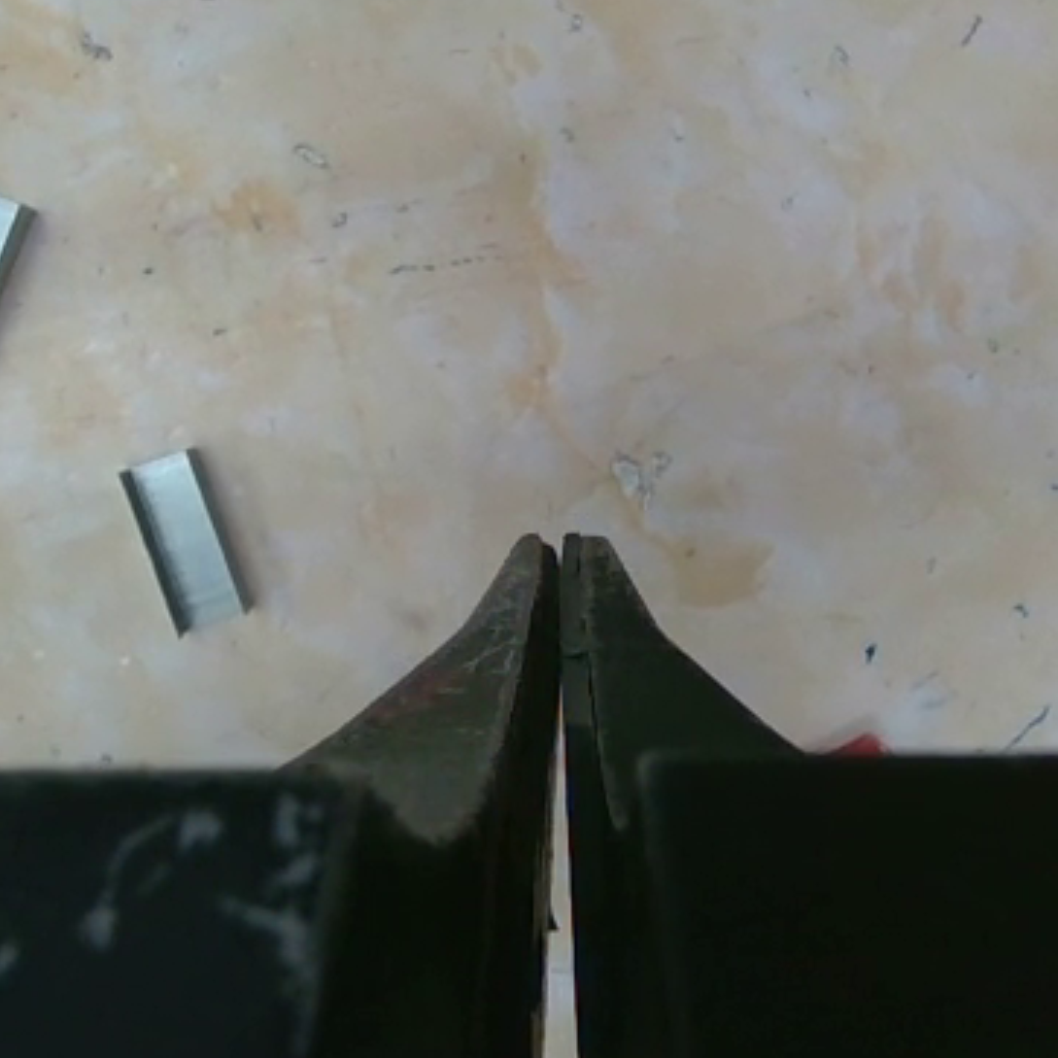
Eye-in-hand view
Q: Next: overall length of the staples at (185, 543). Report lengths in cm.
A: 3.2 centimetres
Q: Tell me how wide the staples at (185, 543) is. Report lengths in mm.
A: 13 millimetres
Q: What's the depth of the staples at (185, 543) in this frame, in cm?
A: 21.0 centimetres
